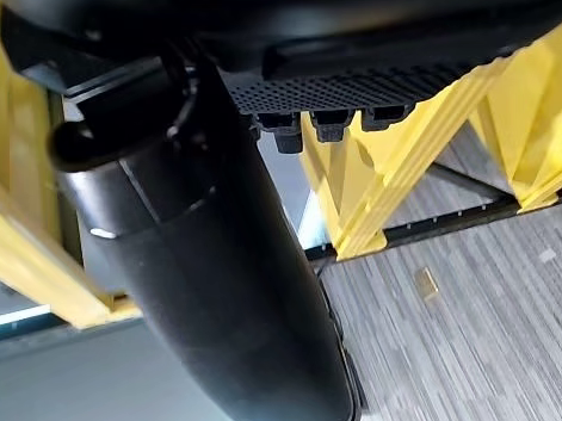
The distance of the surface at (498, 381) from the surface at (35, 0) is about 135.8 cm.
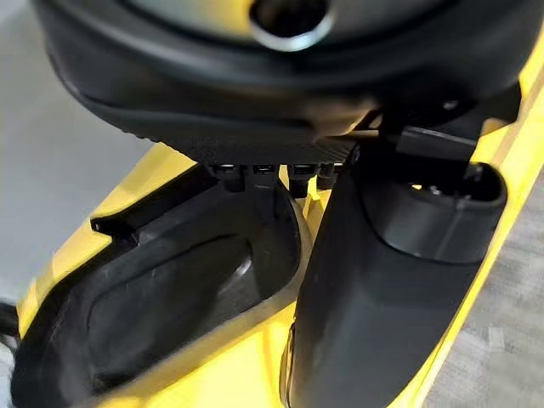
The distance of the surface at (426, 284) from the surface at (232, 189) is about 10.6 cm.
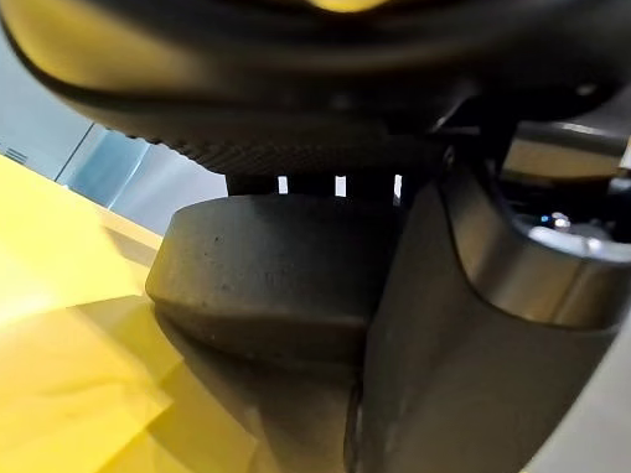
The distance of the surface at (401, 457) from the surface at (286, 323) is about 3.7 cm.
